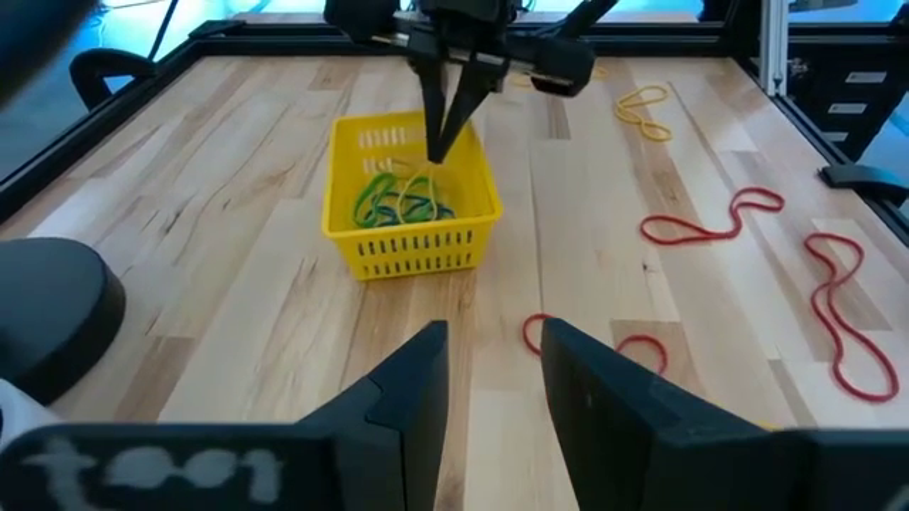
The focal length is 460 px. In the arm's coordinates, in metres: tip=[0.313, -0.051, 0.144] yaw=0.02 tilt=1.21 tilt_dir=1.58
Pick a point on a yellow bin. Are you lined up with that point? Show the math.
Yellow bin: at (412, 249)
Where the gripper would land if lowered vertically: below the image
Error right in the image ≈ -0.039 m
Error up in the image ≈ 0.164 m
Image right, in the arm's axes = (cos(yaw), sin(yaw)) = (cos(0.02), sin(0.02)) = (1.000, 0.020)
Image up, in the arm's axes = (-sin(yaw), cos(yaw)) = (-0.020, 1.000)
Move = error right × image right + error up × image up = -0.039 × (1.000, 0.020) + 0.164 × (-0.020, 1.000) = (-0.042, 0.163) m
Goal = tip + move = (0.313, -0.051) + (-0.042, 0.163) = (0.271, 0.112) m
Length of the move = √((-0.042)² + 0.163²) = 0.168 m
Lined up (within 0.02 m)? 0.168 ≥ 0.02, so no
